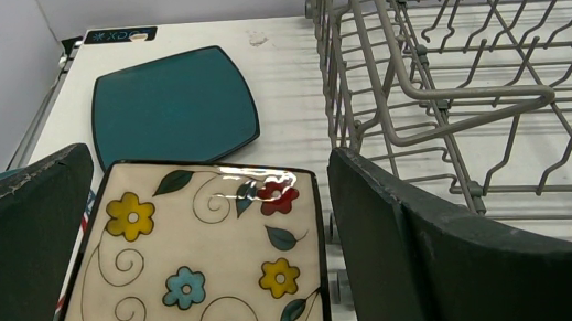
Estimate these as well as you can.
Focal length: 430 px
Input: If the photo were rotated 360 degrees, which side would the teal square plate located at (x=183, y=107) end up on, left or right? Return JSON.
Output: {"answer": "left"}
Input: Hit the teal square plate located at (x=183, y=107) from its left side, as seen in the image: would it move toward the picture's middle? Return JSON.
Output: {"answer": "yes"}
